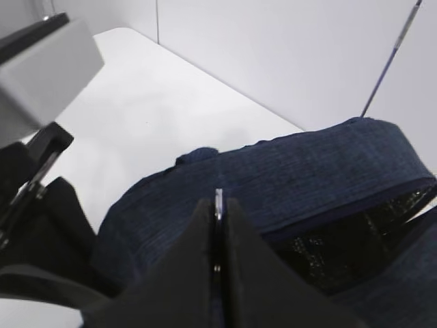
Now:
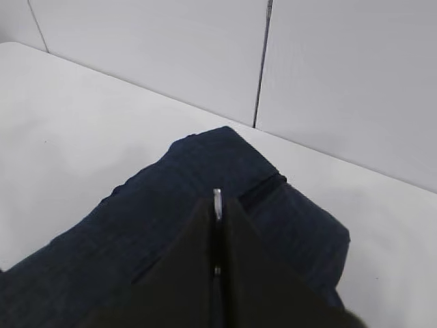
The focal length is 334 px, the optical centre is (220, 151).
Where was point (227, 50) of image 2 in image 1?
[340, 70]
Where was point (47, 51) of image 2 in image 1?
[157, 43]
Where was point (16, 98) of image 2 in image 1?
[124, 78]
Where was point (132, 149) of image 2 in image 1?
[220, 145]
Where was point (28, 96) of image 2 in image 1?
[135, 78]
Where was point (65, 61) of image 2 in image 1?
[171, 55]
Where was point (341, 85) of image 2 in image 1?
out of view
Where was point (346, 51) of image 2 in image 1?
out of view
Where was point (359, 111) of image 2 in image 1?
out of view
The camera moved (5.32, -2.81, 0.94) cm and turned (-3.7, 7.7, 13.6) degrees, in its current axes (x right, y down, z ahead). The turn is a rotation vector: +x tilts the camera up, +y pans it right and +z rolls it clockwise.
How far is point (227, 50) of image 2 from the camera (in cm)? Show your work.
Match in image 1: (340, 70)
Lens distortion: small
Without the rotation = (340, 70) rotated by (3.7, -7.7, -13.6) degrees = (269, 30)
Disparity in x = 269 - 227 = 42 px
Pixels from centre = 269 - 220 = 49 px
Depth = (focal length * move right - pixels from centre * move ahead) / disparity = (334 * 5.32 - 49 * 0.94) / 42 = (1776.88 - 46.06) / 42 = 1730.82 / 42 = 41.2 cm
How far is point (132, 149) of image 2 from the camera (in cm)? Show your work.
Match in image 1: (220, 145)
Lens distortion: small
Without the rotation = (220, 145) rotated by (3.7, -7.7, -13.6) degrees = (171, 129)
Disparity in x = 171 - 132 = 39 px
Pixels from centre = 171 - 220 = -49 px
Depth = (focal length * move right - pixels from centre * move ahead) / disparity = (334 * 5.32 - (-49) * 0.94) / 39 = (1776.88 - (-46.06)) / 39 = 1822.94 / 39 = 46.7 cm
